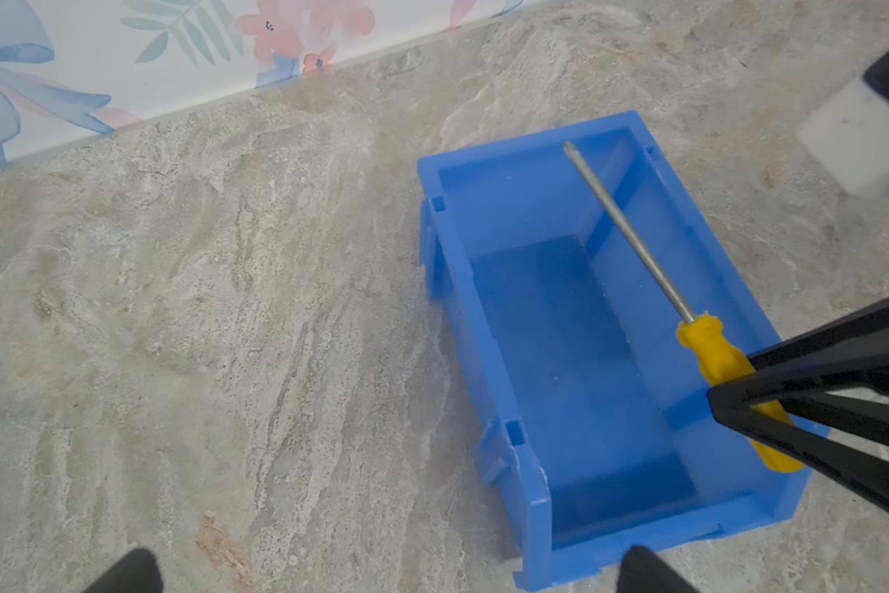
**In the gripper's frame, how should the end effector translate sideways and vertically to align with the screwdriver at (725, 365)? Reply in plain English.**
You'd move 15 cm to the right and 3 cm down.

